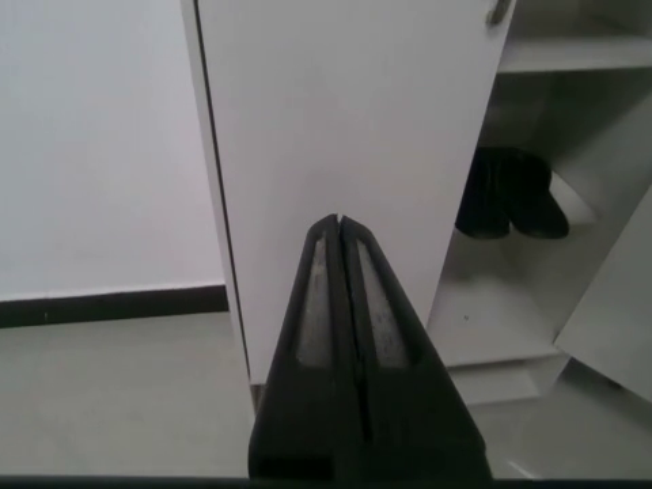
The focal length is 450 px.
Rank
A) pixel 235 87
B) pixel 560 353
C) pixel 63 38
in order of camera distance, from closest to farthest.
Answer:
pixel 235 87 → pixel 63 38 → pixel 560 353

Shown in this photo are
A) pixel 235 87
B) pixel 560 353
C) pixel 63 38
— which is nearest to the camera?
pixel 235 87

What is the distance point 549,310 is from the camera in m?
0.687

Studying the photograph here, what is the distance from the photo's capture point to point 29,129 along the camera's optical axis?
1.899ft

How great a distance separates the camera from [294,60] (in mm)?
319

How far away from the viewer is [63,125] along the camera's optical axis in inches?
22.92

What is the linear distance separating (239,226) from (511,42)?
322 mm

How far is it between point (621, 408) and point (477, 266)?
32.2cm

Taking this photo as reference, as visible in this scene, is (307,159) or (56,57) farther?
(56,57)

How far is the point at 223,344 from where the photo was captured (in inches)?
30.82

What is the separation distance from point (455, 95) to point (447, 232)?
0.483 ft

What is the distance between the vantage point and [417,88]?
353 millimetres

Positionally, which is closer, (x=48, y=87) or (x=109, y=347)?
(x=48, y=87)

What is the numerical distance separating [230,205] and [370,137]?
132 mm

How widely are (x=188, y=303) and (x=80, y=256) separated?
200 millimetres

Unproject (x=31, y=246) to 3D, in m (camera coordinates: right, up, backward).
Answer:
(-0.478, -0.003, -0.694)

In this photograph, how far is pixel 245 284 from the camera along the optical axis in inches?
17.72

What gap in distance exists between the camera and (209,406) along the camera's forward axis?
70.1 centimetres

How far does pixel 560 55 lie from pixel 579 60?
0.018m

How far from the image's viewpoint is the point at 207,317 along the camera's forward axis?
823 millimetres

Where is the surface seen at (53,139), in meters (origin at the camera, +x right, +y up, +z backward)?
(-0.376, 0.145, -0.592)

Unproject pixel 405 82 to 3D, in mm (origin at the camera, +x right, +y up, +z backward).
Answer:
(61, 125, -348)

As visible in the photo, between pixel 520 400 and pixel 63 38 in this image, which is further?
pixel 520 400
